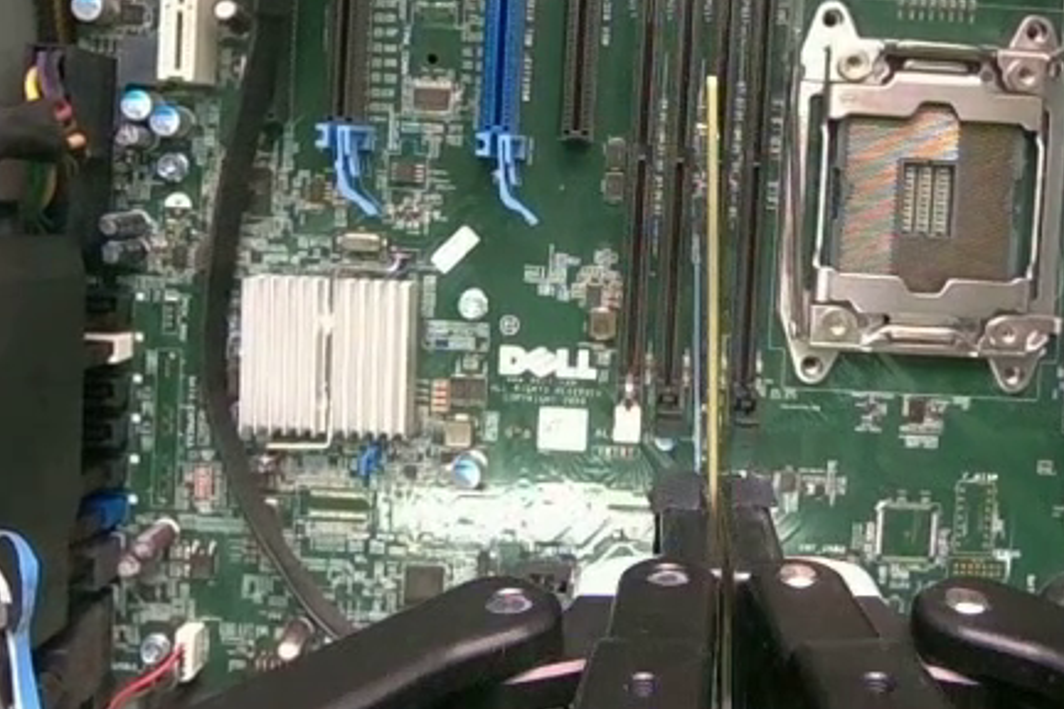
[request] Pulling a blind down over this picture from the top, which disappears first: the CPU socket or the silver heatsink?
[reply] the CPU socket
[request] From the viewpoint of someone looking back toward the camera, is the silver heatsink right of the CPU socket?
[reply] yes
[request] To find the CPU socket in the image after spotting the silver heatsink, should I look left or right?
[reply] right
